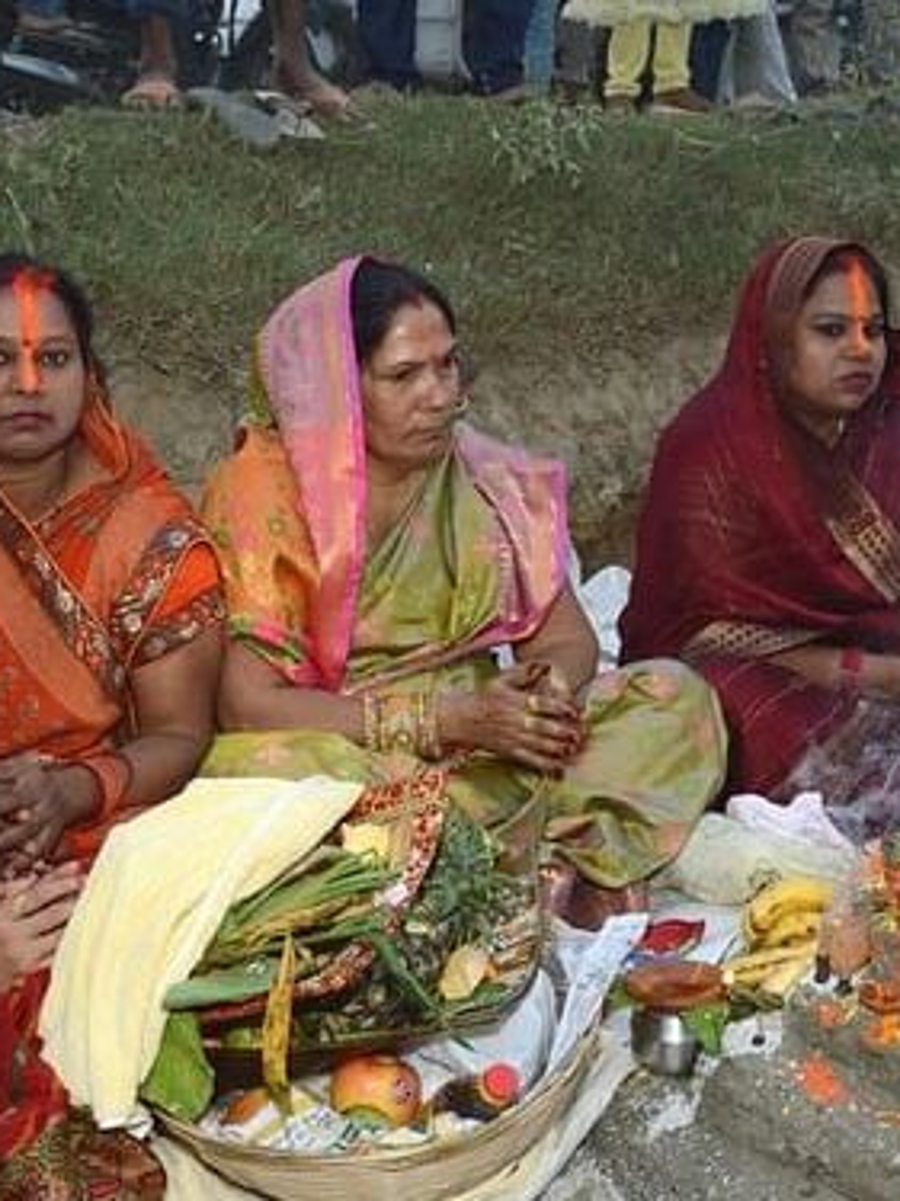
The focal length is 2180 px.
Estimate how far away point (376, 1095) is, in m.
3.623
